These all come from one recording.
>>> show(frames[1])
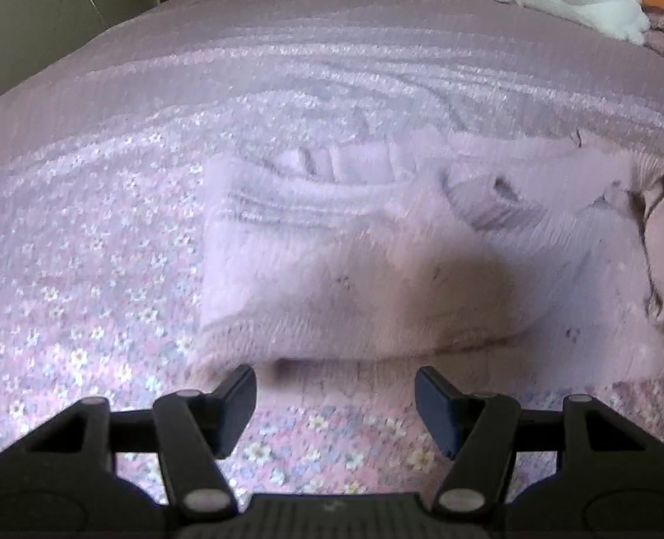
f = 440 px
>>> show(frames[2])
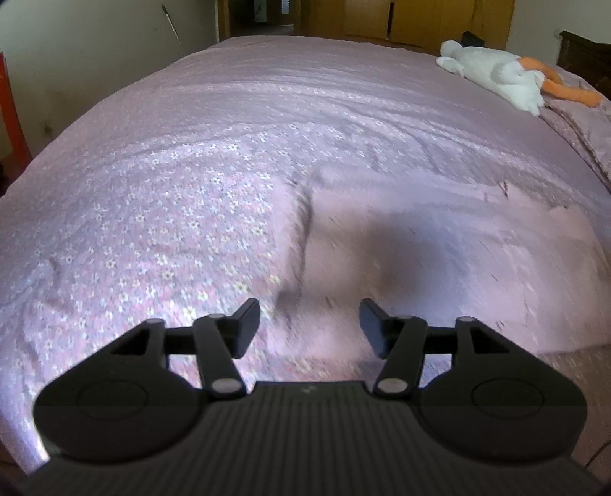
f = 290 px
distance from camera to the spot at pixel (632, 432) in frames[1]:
7 cm
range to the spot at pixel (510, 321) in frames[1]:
19 cm
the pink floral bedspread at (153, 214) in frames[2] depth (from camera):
28 cm
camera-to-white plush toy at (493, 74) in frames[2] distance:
75 cm
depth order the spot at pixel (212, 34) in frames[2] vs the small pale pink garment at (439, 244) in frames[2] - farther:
the spot at pixel (212, 34) in frames[2]
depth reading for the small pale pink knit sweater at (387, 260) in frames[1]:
20 cm
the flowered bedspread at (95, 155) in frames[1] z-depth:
37 cm
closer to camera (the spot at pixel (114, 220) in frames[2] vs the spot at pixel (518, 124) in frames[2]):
the spot at pixel (114, 220) in frames[2]
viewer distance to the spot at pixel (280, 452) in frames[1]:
17 cm
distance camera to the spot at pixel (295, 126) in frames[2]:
41 cm
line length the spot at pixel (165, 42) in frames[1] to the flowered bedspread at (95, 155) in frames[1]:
43 cm
